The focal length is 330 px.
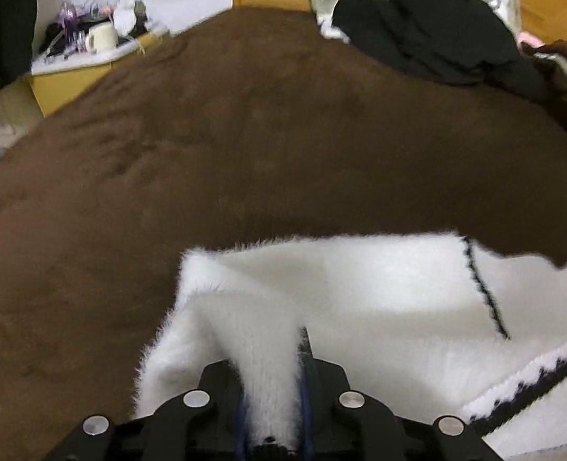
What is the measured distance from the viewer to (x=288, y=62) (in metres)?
0.483

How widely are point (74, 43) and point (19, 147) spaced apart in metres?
0.942

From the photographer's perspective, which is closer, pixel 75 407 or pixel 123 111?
pixel 75 407

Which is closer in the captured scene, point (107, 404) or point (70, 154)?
point (107, 404)

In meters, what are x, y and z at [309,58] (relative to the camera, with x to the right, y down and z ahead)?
(0.048, -0.298, 0.510)

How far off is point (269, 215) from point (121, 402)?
0.163 meters

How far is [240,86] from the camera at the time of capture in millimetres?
398

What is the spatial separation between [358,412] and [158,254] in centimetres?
17.4

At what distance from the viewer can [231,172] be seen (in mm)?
273

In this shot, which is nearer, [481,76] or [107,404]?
[107,404]

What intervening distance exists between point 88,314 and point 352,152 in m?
0.272

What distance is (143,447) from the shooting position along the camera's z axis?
5.8cm

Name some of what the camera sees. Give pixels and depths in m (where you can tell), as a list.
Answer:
- matt brown plush bedspread [138,182]: 0.252 m
- fluffy white knit cardigan [399,299]

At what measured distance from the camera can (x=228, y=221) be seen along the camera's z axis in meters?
0.234

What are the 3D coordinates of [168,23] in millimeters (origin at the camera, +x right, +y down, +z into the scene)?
(-444, -842, 1060)

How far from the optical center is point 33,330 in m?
0.153

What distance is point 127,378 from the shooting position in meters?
0.147

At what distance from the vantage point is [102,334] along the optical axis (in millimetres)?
162
